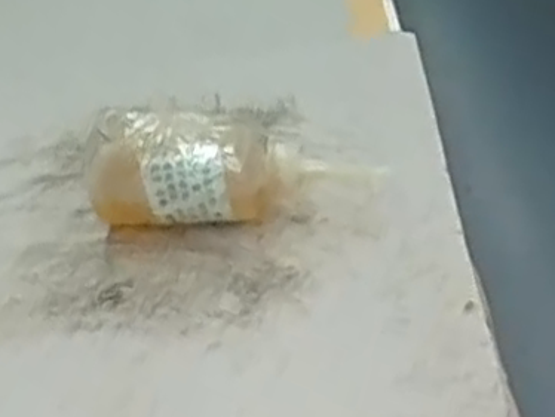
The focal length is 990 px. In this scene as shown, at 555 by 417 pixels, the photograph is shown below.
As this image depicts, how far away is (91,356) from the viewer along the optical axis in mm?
498

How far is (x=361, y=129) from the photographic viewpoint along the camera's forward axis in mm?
611

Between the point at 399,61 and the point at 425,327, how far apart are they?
0.748 ft

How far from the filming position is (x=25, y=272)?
1.817 ft

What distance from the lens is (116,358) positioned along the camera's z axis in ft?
1.63

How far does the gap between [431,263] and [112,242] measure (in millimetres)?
180

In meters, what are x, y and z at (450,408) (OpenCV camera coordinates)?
(0.080, 0.092, 0.452)

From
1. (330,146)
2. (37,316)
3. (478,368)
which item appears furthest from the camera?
(330,146)

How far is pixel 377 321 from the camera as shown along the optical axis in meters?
0.49

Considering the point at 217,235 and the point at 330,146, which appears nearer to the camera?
the point at 217,235

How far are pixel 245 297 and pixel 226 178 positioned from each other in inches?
2.51

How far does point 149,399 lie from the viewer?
1.547ft

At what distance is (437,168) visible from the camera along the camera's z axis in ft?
1.87

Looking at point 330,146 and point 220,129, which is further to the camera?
point 330,146

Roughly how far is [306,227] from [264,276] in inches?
1.83

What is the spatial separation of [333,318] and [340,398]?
0.05 metres

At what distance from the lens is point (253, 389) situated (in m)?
0.47

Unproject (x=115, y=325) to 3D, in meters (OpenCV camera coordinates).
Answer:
(-0.083, 0.060, 0.516)

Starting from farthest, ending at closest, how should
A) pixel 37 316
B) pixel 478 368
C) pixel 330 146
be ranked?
pixel 330 146 → pixel 37 316 → pixel 478 368

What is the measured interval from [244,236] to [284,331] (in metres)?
0.07

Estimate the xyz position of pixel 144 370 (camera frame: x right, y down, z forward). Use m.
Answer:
(-0.064, 0.079, 0.487)

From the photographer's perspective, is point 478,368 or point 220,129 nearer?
point 478,368

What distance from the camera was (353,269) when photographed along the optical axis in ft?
1.71
